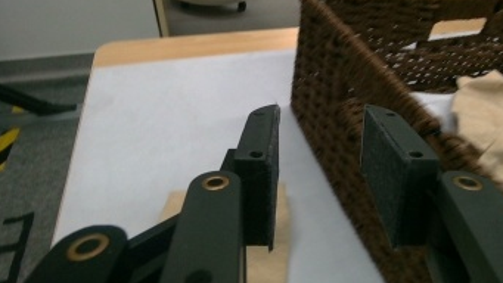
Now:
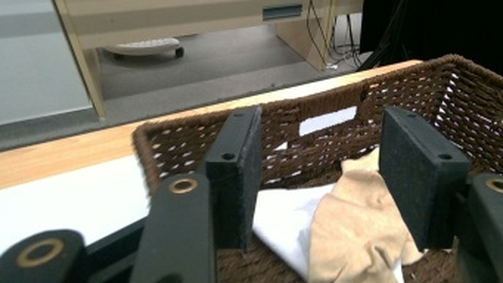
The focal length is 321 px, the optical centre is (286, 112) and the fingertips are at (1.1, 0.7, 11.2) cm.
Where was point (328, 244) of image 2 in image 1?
[477, 122]
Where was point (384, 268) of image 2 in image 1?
out of view
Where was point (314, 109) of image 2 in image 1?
[451, 11]
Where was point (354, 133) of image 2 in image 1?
[478, 48]
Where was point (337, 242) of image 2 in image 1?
[483, 123]
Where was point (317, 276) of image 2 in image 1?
[470, 143]
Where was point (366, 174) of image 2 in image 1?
[493, 84]
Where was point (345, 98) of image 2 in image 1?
[482, 5]
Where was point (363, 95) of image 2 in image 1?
[498, 6]
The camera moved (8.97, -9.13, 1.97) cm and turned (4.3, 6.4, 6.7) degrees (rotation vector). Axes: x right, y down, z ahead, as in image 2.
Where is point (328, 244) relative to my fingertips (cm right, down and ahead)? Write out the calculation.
Same point in image 1: (477, 122)
Lens distortion: small
Corrected for the turn = (477, 122) rotated by (-4.3, -6.4, -6.7) degrees = (433, 126)
Disparity in y = 126 - 244 = -118 px
Pixels from centre = 126 - 112 = 14 px
Depth = (focal length * move down - pixels from centre * move ahead) / disparity = (321 * (-9.13) - 14 * 1.97) / (-118) = (-2930.73 - 27.58) / (-118) = -2958.31 / (-118) = 25.1 cm
Right of the camera = (x - centre x) * depth / focal length = (328 - 286) * 25.1 / 321 = 3.3 cm
Down from the camera = (y - centre y) * depth / focal length = (244 - 112) * 25.1 / 321 = 10.3 cm
From the fingertips = (right, down, depth) - fingertips = (3.3, 10.3, 25.1) - (1.1, 0.7, 11.2) = (2.2, 9.6, 13.9) cm
If I closed now, would that point be between the fingertips? no
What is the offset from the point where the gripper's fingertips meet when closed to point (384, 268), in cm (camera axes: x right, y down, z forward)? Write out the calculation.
Same point in image 1: out of view, so can't triangulate
Estimated depth ~ 24.0 cm
Right of the camera ~ 7.4 cm
Down from the camera ~ 11.8 cm
From the fingertips = (right, down, depth) - fingertips = (7.4, 11.8, 24.0) - (1.1, 0.7, 11.2) = (6.3, 11.1, 12.8) cm
If I closed now, would that point be between the fingertips? no
